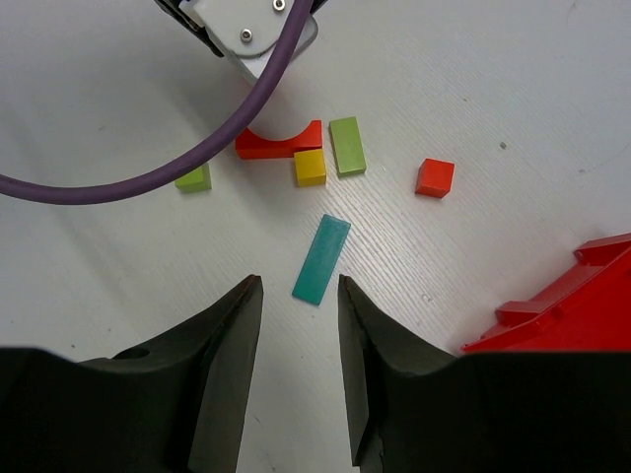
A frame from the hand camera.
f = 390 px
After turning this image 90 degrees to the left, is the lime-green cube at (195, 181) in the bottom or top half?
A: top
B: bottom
B
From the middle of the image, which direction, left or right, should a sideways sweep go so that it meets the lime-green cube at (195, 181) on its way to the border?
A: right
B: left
B
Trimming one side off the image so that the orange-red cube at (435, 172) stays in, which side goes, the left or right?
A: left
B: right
A
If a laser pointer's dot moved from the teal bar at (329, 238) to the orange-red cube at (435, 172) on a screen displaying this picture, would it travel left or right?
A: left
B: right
B
